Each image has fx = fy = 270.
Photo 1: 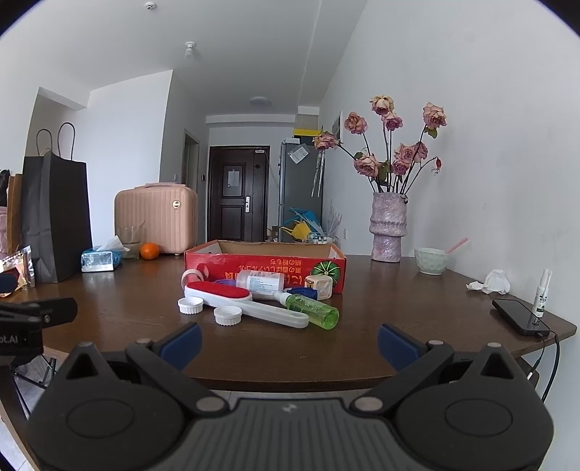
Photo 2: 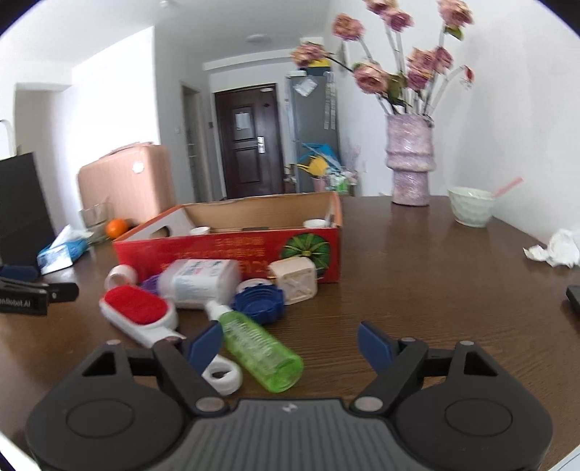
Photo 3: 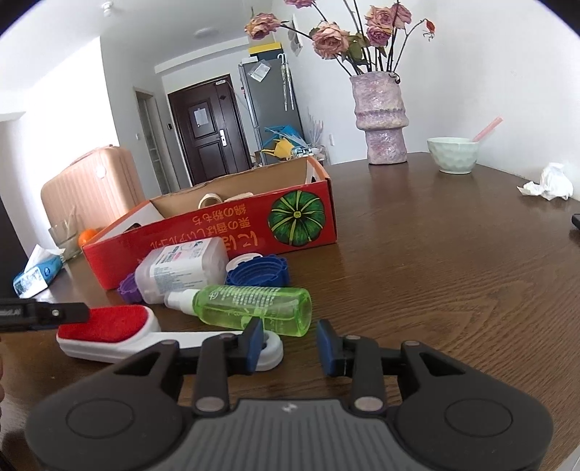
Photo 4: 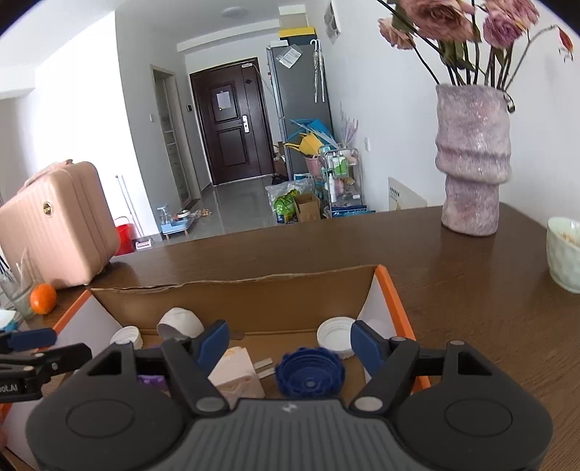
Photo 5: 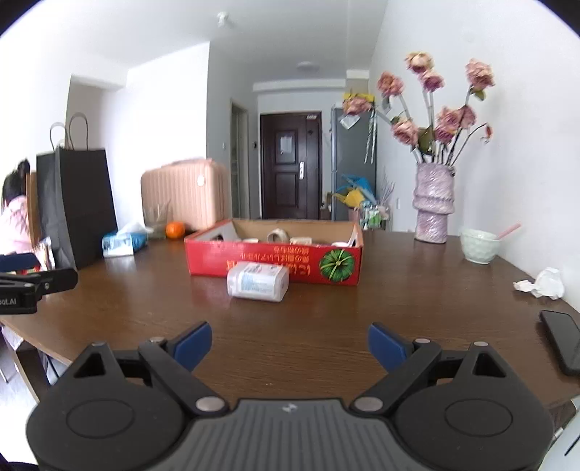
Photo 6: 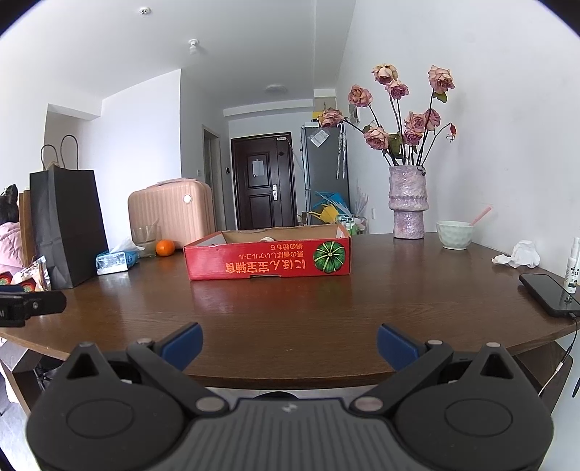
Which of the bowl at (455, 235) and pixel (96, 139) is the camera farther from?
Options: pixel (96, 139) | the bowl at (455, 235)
pixel (96, 139)

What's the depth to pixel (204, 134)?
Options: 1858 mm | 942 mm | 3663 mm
3663 mm

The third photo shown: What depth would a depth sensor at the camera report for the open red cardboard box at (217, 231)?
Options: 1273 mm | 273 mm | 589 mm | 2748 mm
273 mm

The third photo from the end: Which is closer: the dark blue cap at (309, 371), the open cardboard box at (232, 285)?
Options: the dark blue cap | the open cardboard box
the dark blue cap

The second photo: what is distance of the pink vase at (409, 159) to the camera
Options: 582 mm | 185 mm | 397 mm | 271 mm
582 mm

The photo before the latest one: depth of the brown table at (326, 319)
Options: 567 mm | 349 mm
349 mm

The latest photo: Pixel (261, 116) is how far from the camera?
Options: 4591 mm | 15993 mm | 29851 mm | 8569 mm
4591 mm

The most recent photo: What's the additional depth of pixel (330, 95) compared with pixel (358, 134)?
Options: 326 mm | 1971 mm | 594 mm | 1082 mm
1082 mm

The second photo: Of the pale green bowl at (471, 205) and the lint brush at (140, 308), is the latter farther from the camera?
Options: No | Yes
No

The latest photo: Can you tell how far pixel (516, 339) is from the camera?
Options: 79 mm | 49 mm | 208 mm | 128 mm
208 mm

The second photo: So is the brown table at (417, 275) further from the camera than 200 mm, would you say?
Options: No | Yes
Yes

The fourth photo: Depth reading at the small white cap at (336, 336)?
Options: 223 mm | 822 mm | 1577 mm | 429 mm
223 mm

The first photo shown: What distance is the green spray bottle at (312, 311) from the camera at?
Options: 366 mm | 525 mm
366 mm

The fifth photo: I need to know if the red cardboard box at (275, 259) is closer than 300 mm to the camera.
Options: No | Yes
No

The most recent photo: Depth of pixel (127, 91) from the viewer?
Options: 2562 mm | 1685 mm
2562 mm

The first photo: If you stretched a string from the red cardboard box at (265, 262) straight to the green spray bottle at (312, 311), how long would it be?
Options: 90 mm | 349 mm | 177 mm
177 mm

